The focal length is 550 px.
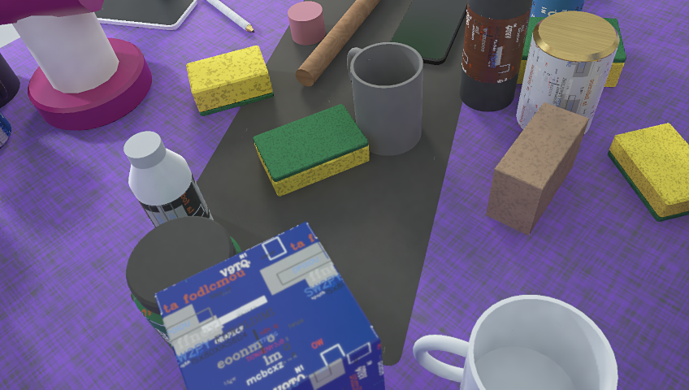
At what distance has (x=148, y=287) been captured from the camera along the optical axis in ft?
1.166

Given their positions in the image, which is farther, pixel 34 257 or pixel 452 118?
pixel 452 118

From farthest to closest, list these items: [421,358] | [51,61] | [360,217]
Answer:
[51,61]
[360,217]
[421,358]

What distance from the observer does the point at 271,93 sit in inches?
25.20

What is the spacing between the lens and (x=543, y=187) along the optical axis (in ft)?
1.452

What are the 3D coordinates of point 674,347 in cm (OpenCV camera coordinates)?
(25.2, 11.6, 41.8)

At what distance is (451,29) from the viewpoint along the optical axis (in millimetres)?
681

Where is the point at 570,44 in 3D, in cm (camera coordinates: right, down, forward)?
(20.0, -13.3, 48.4)

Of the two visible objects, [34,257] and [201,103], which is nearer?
[34,257]

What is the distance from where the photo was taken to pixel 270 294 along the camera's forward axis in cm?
24.1

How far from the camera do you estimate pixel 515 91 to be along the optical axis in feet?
2.010

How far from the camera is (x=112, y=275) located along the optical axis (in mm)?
508

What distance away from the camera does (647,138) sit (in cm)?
51.5

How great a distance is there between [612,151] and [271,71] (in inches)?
15.48

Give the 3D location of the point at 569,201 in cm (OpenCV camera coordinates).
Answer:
(21.0, 0.6, 51.2)

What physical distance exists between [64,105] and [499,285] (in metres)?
0.503

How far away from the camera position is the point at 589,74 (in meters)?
0.485

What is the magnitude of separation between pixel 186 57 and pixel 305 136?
0.836 ft

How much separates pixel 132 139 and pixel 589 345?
0.374 metres

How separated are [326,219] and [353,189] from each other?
0.145ft

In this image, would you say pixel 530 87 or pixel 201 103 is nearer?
pixel 530 87

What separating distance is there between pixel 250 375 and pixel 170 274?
6.40 inches

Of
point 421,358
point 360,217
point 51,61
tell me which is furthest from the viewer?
point 51,61
